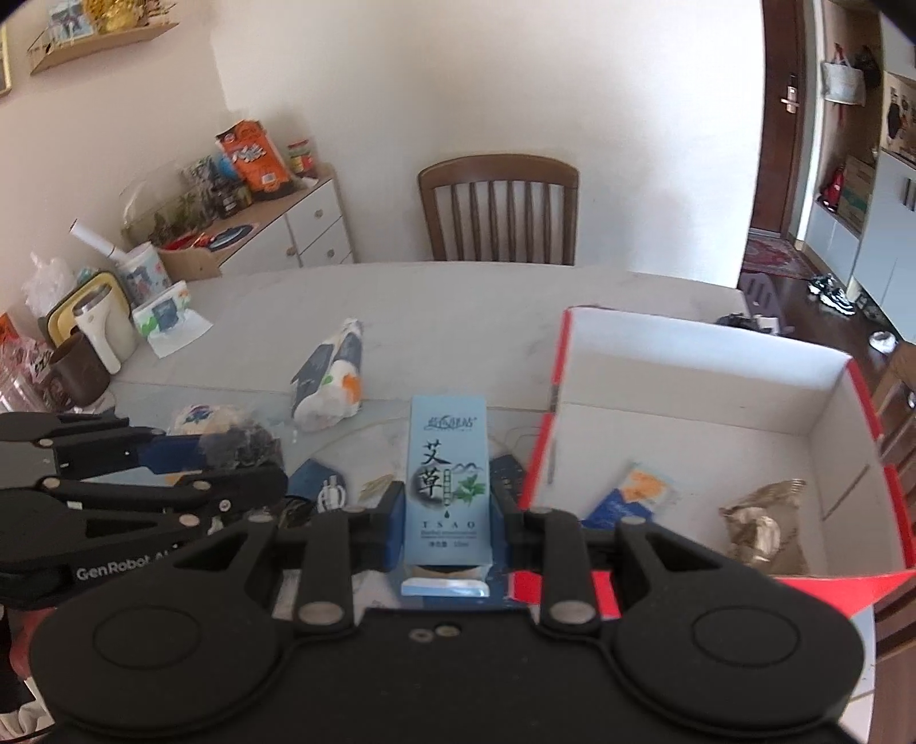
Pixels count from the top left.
Looking at the tall light-blue carton, how wide is it?
(A) 5 cm (B) 3 cm
(B)

What's the distance to the gold foil pack from the camera position?
(A) 23 cm (B) 56 cm (C) 36 cm
(A)

distance camera the blue-orange packet
(A) 21 cm (B) 30 cm
(B)

